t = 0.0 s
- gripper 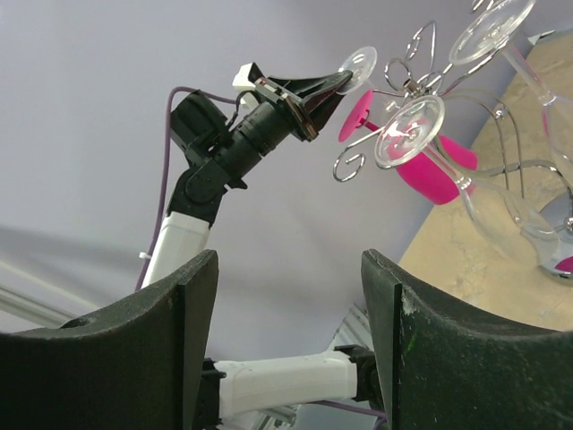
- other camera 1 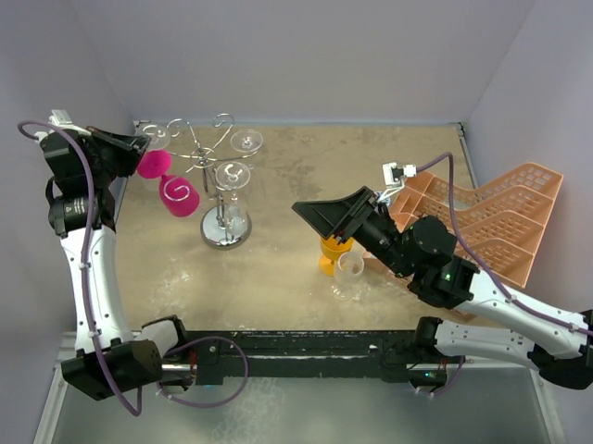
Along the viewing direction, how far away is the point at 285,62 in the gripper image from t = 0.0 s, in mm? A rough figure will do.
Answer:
approximately 705 mm
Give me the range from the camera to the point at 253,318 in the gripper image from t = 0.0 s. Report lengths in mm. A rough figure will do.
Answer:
approximately 813 mm
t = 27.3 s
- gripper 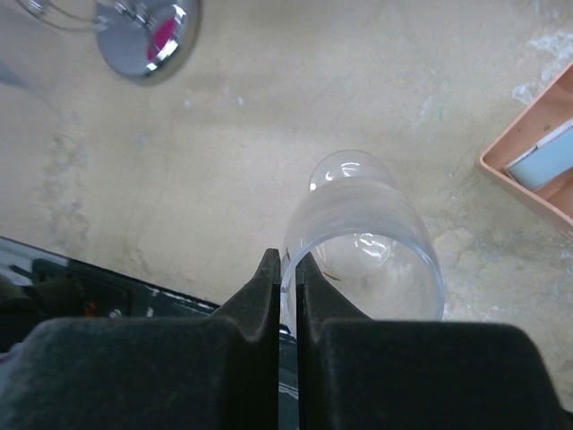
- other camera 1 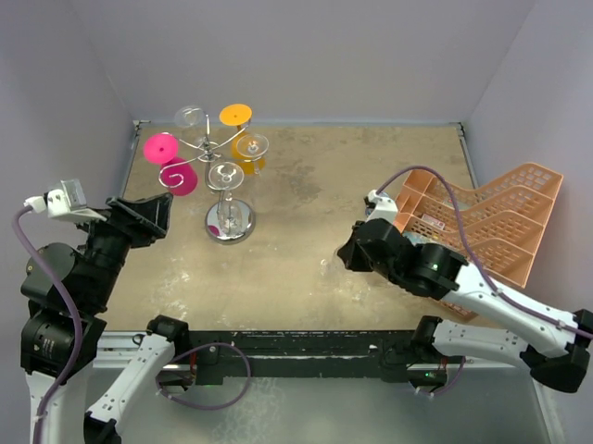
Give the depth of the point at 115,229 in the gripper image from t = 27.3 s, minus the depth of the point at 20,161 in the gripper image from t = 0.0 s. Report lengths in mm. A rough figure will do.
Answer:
-206 mm
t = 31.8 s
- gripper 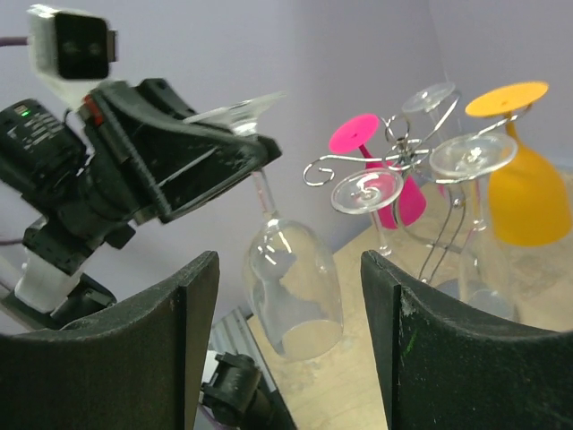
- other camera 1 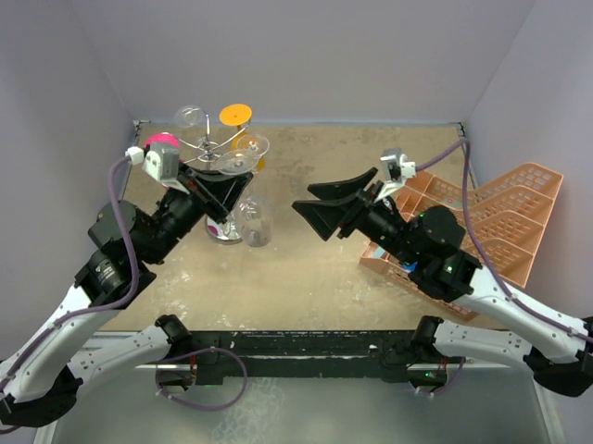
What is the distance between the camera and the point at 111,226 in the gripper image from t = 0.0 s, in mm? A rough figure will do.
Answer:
approximately 725 mm
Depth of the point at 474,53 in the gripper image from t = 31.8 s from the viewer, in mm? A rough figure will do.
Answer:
approximately 754 mm
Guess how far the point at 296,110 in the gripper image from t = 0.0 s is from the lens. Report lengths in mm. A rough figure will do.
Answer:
approximately 438 mm
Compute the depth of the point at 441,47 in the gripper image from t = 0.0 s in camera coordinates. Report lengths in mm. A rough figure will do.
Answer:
approximately 760 mm
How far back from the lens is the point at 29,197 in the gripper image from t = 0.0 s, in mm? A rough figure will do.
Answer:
approximately 689 mm
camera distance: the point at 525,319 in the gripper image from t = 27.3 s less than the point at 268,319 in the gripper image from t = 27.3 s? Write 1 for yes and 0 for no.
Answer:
0
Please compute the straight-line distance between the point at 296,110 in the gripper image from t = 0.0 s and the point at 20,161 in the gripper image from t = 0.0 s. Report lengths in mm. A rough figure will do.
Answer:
approximately 582 mm
